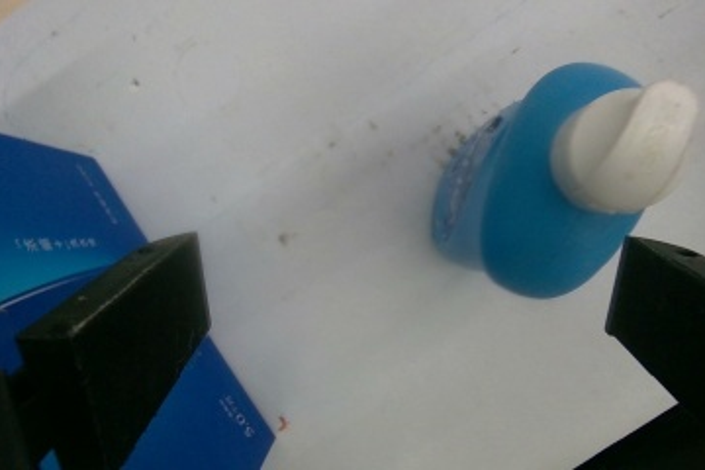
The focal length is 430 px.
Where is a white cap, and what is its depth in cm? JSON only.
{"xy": [621, 140], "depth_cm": 10.7}
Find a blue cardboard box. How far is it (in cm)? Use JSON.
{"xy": [46, 230], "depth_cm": 21.8}
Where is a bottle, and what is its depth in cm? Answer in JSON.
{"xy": [555, 175], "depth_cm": 12.8}
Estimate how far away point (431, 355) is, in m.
0.30
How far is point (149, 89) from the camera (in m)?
0.30
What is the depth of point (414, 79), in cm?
29.7
